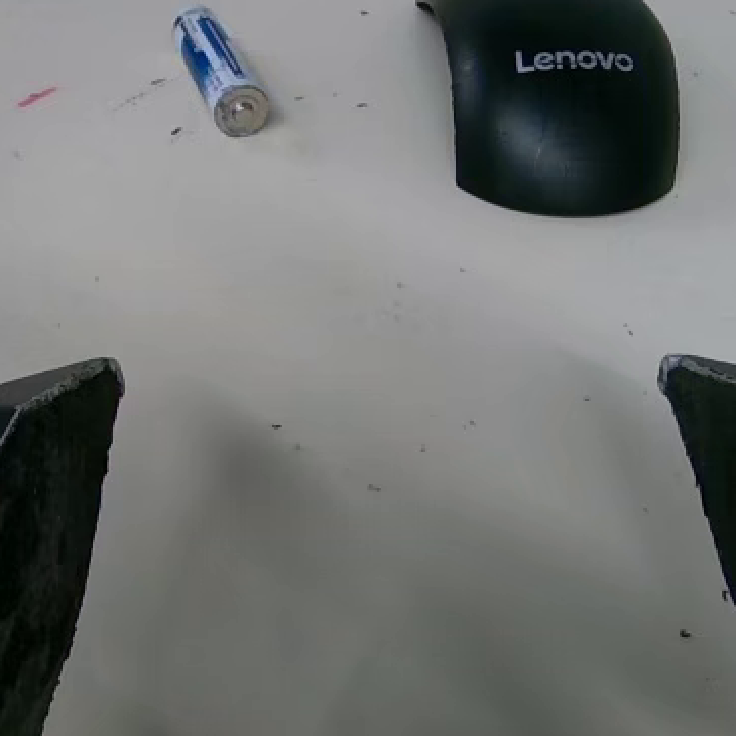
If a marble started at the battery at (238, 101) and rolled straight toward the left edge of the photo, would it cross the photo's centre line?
no
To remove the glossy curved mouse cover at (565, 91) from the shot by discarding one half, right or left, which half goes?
right
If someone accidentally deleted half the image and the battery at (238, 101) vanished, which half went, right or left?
left
